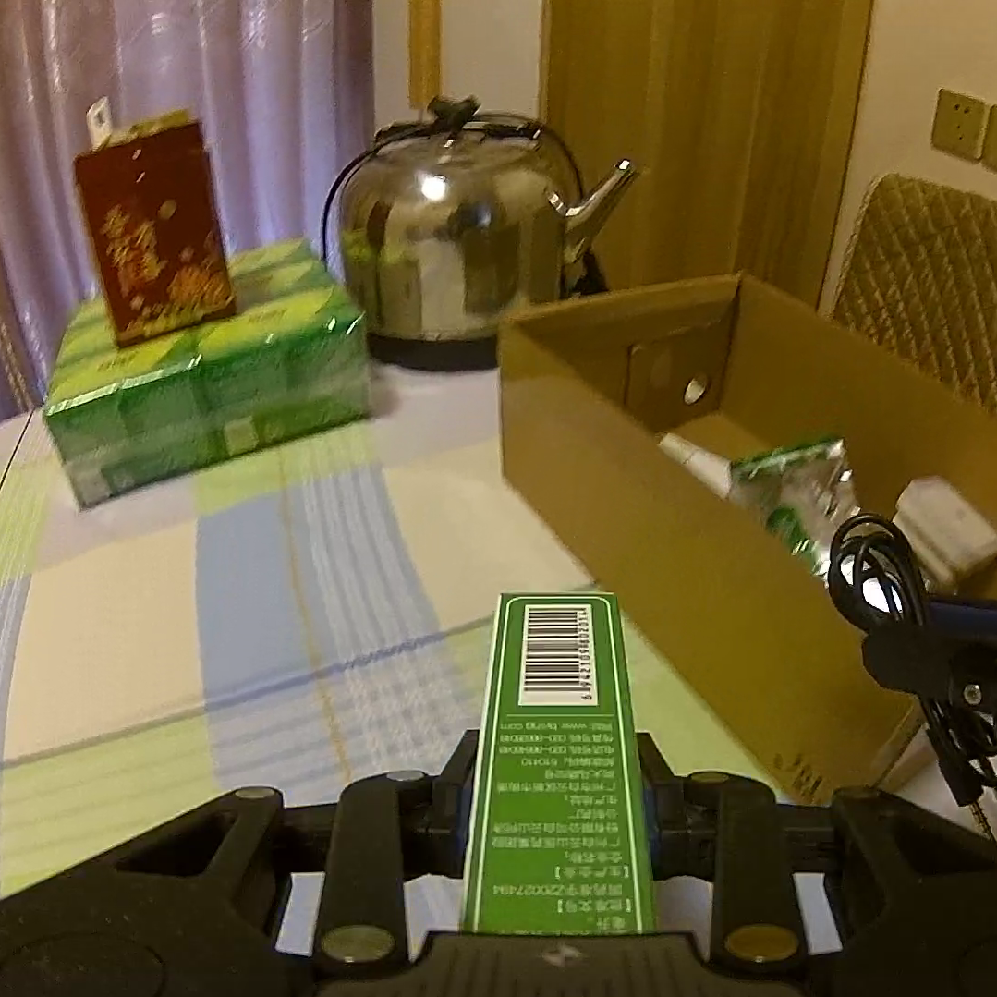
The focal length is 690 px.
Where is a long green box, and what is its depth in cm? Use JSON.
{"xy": [552, 731], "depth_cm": 12.5}
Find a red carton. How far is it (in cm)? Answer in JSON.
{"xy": [154, 241], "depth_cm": 40.6}
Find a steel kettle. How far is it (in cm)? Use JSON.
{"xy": [464, 250], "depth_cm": 55.9}
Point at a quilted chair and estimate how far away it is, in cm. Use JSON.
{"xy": [990, 306], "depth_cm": 67.1}
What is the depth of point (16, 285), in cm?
99.5
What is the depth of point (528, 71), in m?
0.617
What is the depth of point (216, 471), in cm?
49.8
